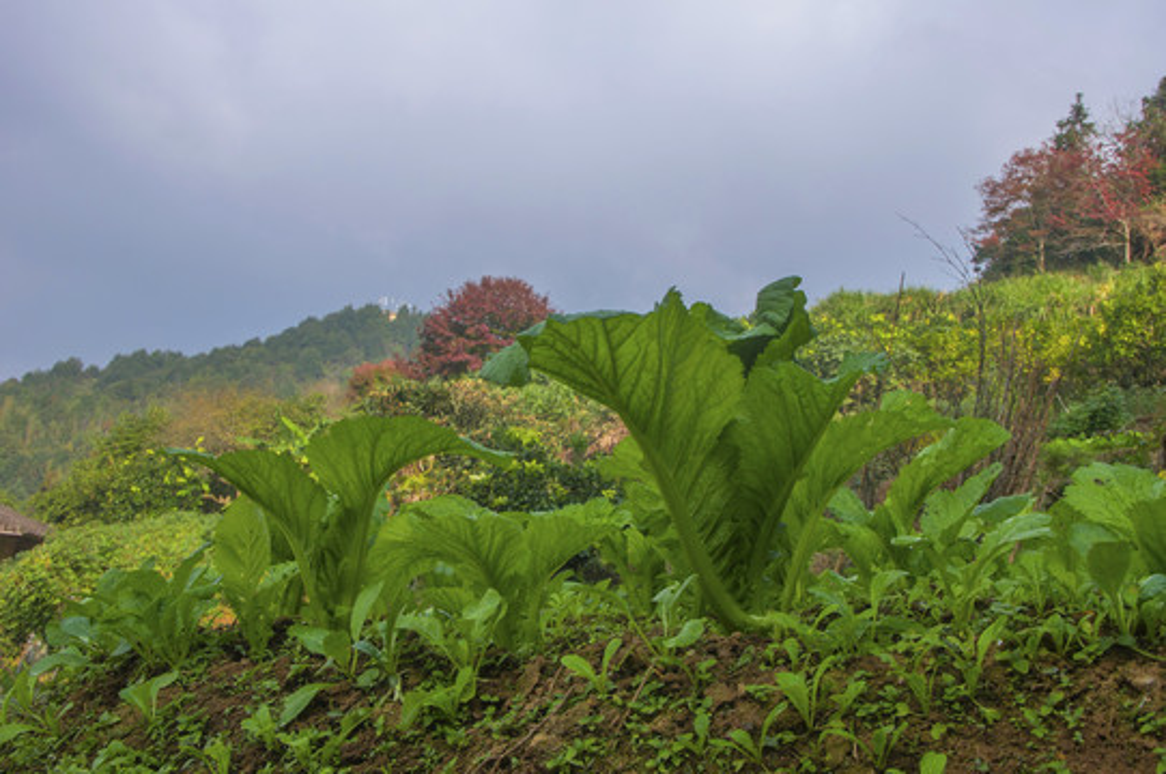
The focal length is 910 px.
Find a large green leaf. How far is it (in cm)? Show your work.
Position in the image: (661, 409)
Edge pixels: (614, 319), (743, 624)
Apparent span = √((743 - 614)² + (624 - 319)²) = 331 px
Real span ≈ 40.5 cm
Distance from the camera = focal length · real span / apparent span = 910 · 40.5 / 331 = 111.3 cm
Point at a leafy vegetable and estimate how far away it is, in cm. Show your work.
Position in the image: (723, 433)
Edge pixels: (577, 317), (818, 510)
Apparent span = √((818 - 577)² + (510 - 317)²) = 309 px
Real span ≈ 38.5 cm
Distance from the camera = focal length · real span / apparent span = 910 · 38.5 / 309 = 113.4 cm
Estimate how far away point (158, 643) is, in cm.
129.3
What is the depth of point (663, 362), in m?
1.105
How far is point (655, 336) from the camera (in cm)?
109.7
